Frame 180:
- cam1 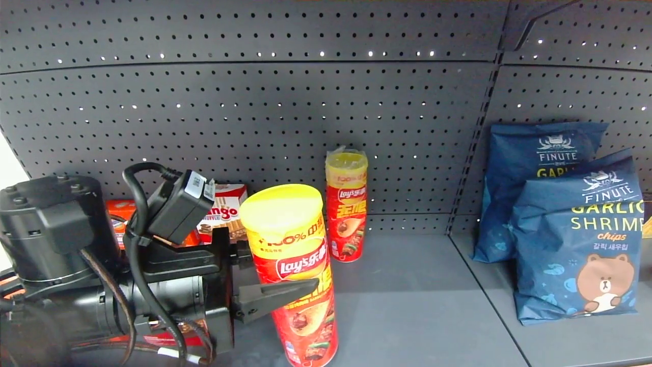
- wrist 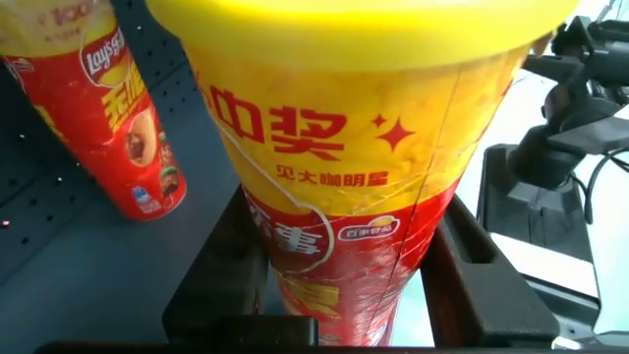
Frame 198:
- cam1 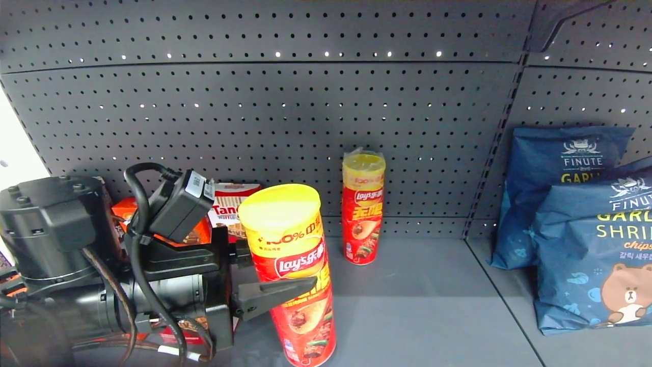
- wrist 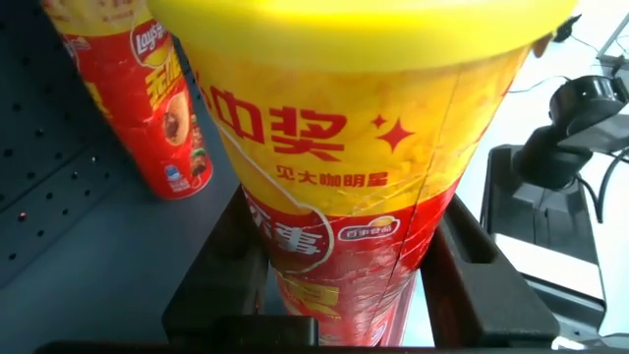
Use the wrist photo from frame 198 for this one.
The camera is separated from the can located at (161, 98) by twenty-five centimetres.
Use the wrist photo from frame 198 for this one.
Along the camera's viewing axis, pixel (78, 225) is thirty-one centimetres out.
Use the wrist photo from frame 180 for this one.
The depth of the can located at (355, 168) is five centimetres.
